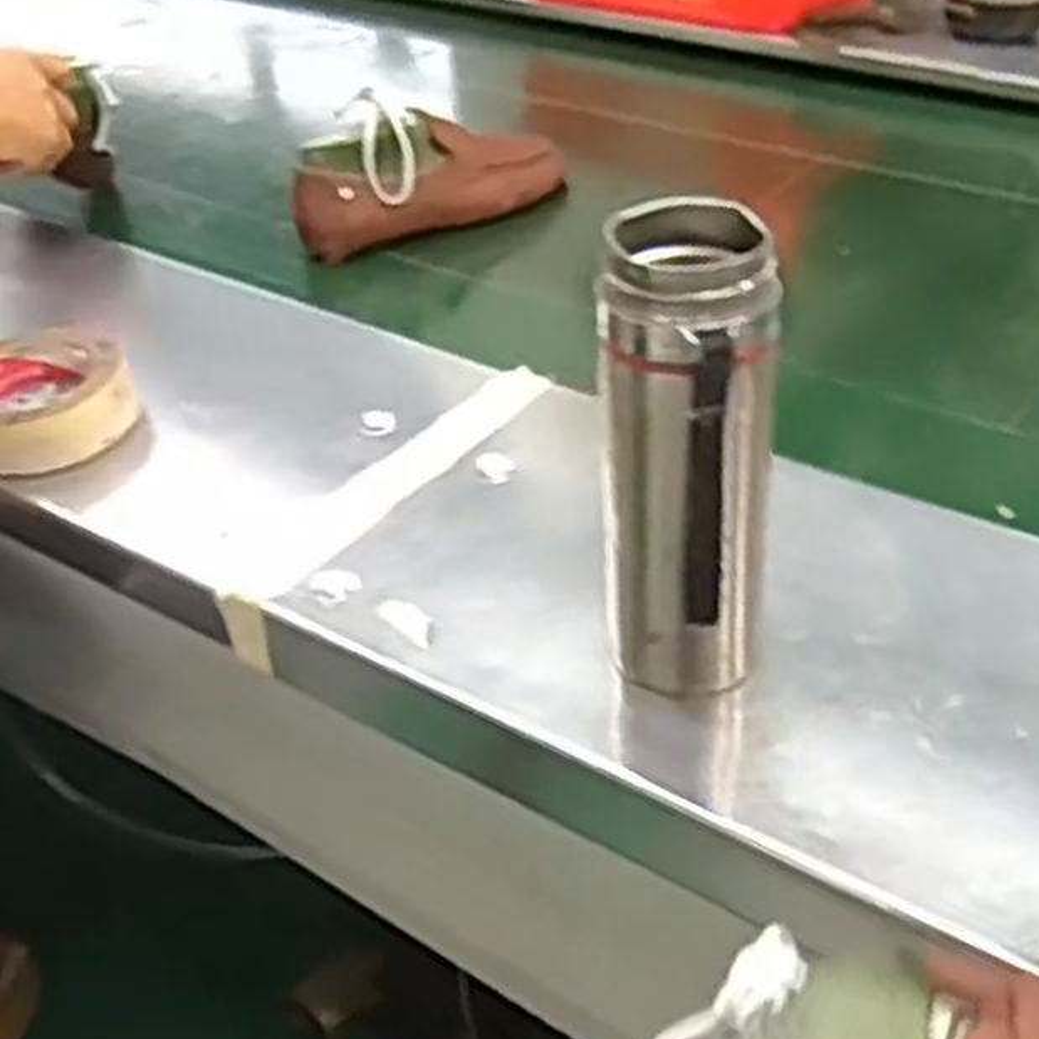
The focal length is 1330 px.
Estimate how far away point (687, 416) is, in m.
0.516
